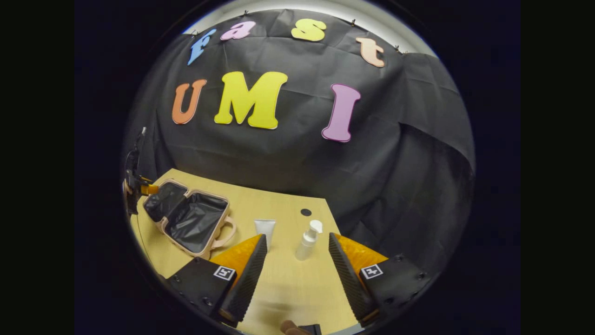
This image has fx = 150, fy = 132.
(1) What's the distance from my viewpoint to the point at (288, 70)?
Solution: ~567 mm
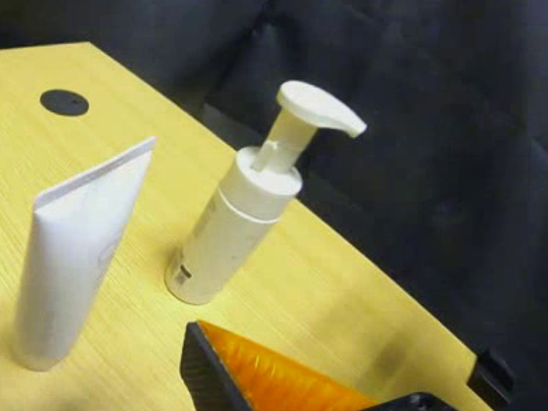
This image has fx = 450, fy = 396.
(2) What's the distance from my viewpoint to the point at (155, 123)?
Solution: ~437 mm
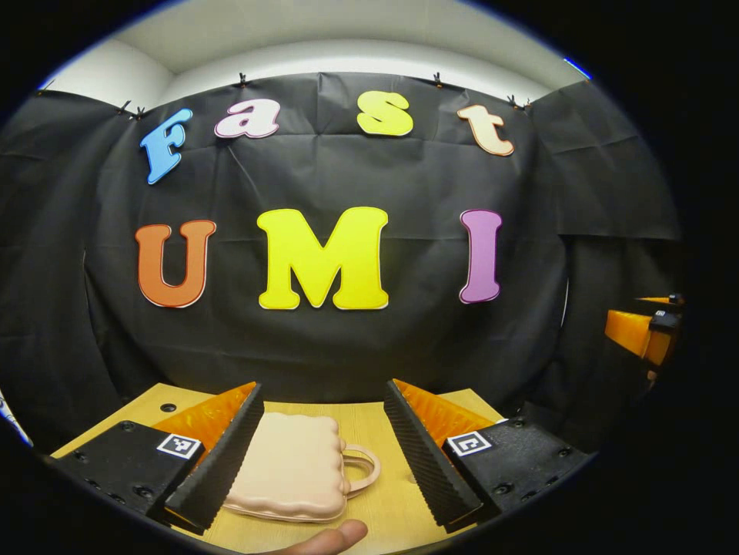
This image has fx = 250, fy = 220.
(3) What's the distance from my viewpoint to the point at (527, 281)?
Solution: ~699 mm
